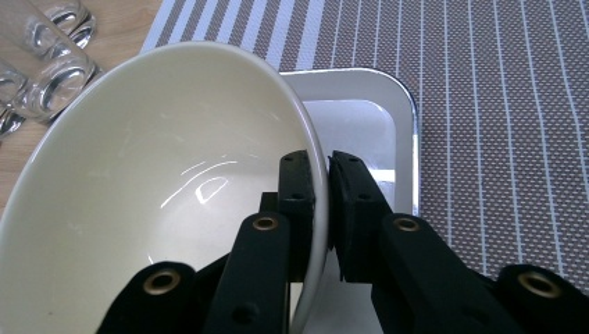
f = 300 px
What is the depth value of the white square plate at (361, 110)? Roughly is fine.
About 16 cm.

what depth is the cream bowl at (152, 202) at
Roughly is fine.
About 18 cm.

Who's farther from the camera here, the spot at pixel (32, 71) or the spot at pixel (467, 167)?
The spot at pixel (32, 71).

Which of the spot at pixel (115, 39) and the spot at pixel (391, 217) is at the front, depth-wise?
The spot at pixel (391, 217).

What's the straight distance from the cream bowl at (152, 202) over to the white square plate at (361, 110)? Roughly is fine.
About 13 cm.

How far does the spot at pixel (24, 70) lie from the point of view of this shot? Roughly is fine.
About 19 cm.

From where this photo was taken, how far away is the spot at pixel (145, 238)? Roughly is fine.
About 17 cm.

